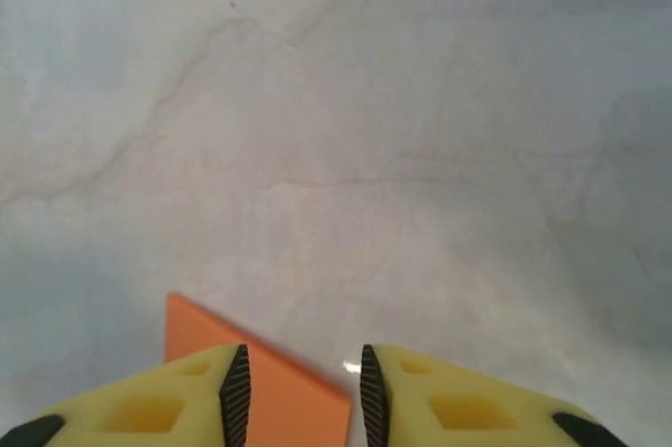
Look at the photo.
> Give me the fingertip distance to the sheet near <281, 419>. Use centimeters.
Looks like 8.8cm.
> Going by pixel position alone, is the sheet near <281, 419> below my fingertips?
Yes.
